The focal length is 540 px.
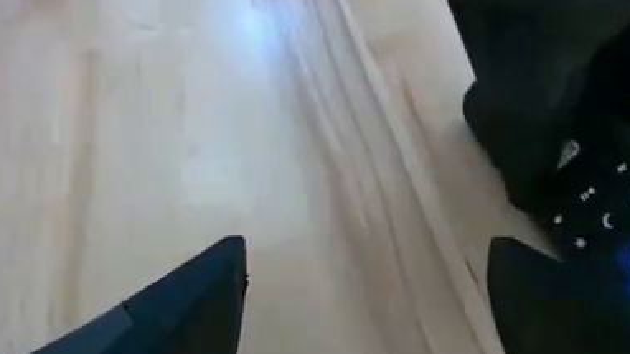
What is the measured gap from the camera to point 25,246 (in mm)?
203

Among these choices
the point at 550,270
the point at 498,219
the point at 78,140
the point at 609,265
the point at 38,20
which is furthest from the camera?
the point at 38,20

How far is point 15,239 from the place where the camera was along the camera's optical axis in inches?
8.09

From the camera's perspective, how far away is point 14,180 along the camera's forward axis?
0.735ft

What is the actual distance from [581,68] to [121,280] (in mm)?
163

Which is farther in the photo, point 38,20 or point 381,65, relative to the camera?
point 38,20

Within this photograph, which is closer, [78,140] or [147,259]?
[147,259]

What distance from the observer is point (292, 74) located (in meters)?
0.244

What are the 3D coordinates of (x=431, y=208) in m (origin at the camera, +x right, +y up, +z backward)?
(0.043, -0.011, -0.194)

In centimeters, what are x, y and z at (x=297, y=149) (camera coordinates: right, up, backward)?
(-0.7, 1.1, -21.8)

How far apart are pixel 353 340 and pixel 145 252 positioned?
0.082 metres

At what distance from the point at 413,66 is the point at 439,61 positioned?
0.49 inches

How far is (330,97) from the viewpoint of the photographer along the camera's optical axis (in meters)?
0.233

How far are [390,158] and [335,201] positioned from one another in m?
0.029

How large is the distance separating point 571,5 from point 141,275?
0.520 feet

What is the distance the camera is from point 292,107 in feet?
0.761

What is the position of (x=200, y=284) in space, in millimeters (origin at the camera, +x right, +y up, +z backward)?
(-17, -16, -82)

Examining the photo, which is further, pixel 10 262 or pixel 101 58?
pixel 101 58

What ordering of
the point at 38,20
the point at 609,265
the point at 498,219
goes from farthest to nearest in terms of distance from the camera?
the point at 38,20 > the point at 498,219 > the point at 609,265

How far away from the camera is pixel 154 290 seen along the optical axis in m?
0.080

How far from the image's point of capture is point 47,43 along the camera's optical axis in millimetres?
275

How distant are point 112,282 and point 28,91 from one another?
0.121m

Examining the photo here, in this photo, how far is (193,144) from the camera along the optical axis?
22.5 centimetres
